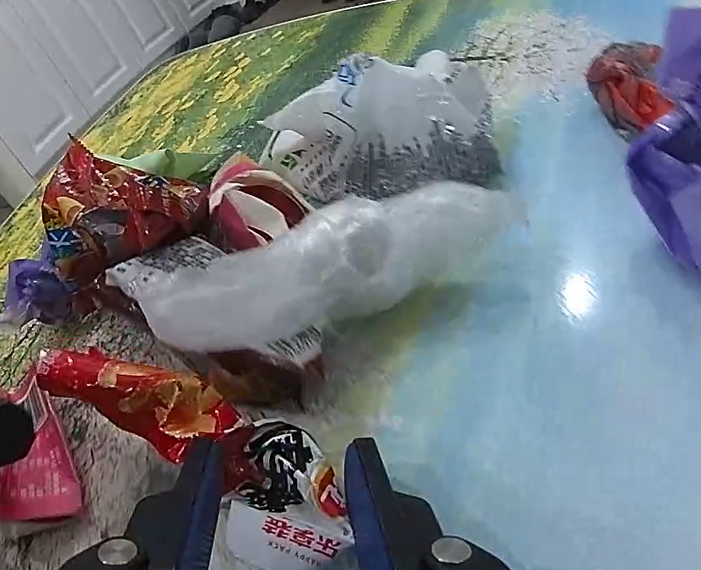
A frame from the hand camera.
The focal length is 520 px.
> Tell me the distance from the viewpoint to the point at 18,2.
144.2 centimetres
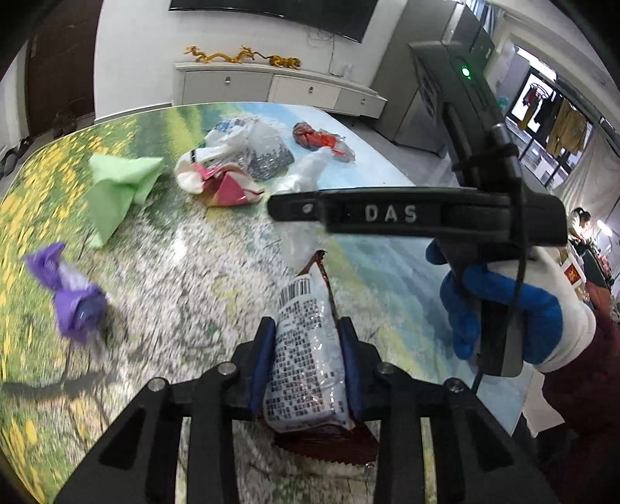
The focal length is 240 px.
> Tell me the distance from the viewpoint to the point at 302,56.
138.2 centimetres
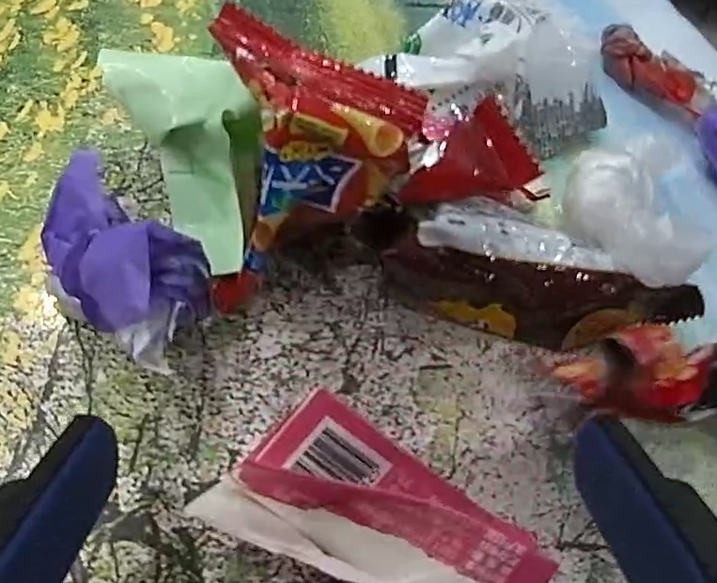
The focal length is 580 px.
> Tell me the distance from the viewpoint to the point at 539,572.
11.8 centimetres
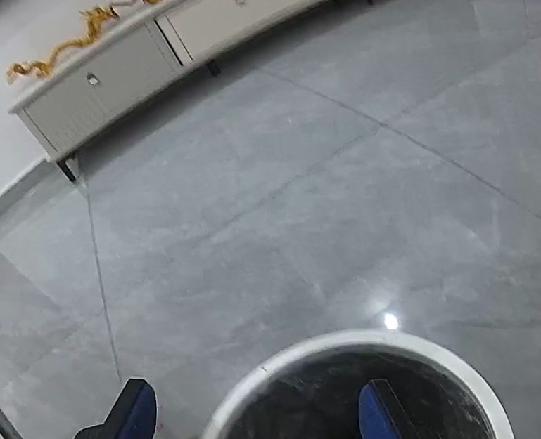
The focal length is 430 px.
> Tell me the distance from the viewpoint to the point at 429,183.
83.6 centimetres
